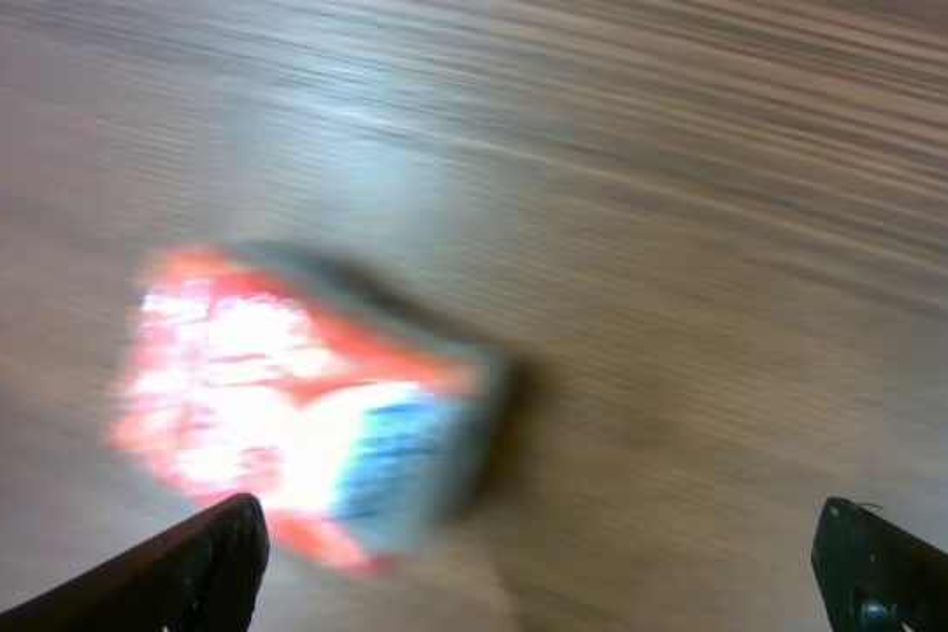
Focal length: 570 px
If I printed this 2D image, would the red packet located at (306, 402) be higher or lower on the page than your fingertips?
higher
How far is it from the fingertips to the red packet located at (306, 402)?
7.4cm
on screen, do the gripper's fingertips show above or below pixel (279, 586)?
above
